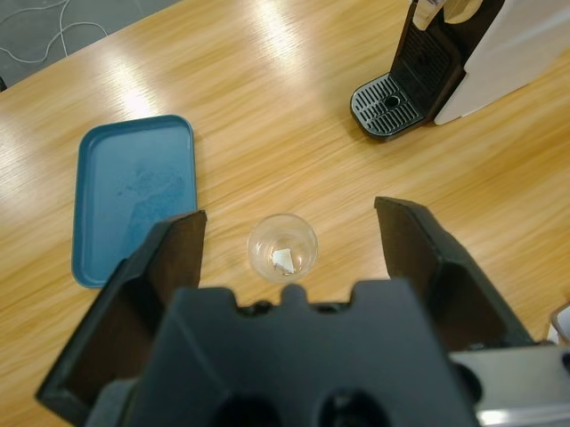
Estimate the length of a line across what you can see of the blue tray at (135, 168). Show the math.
Physical size ~ 17.3 cm
Edges: (76, 201), (196, 201)
Size in pixels = 196 - 76 = 120 px
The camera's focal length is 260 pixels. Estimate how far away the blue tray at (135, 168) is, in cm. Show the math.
Depth = focal length * physical size / size in pixels = 260 * 17.3 / 120 = 37.5 cm
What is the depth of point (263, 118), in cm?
39.0
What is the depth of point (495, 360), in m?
0.048
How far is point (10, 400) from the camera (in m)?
0.325
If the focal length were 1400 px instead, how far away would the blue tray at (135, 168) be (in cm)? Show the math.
Depth = focal length * physical size / size in pixels = 1400 * 17.3 / 120 = 201.8 cm
